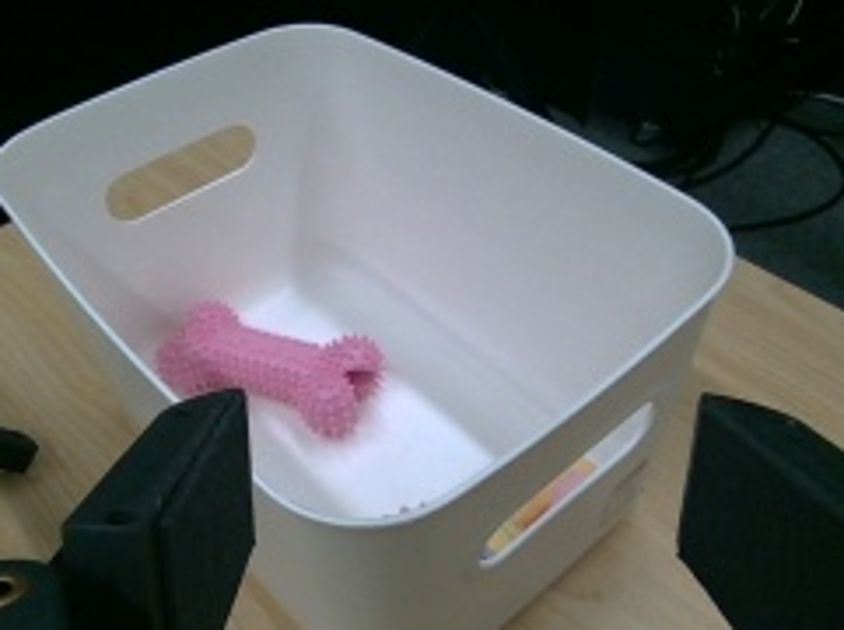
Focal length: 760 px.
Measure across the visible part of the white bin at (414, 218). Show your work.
Physical size ≈ 28.1 cm
Edge pixels: (219, 49), (594, 538)
Size in the image = √((594 − 219)² + (538 − 49)²) = 616 px
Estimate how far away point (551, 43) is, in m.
1.576
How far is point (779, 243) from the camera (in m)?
1.466
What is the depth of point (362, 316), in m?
0.445
